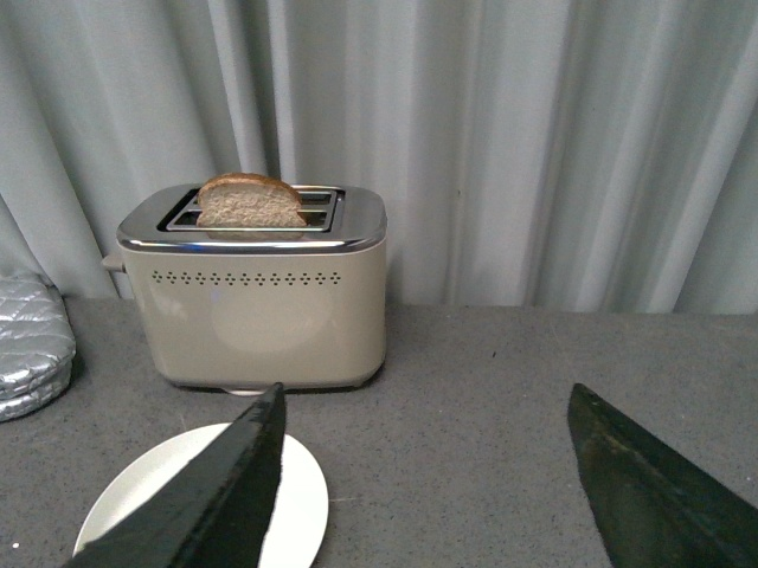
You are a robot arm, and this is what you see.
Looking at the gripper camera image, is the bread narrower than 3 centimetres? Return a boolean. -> false
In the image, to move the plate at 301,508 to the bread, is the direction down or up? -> up
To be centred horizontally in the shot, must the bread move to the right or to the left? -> right
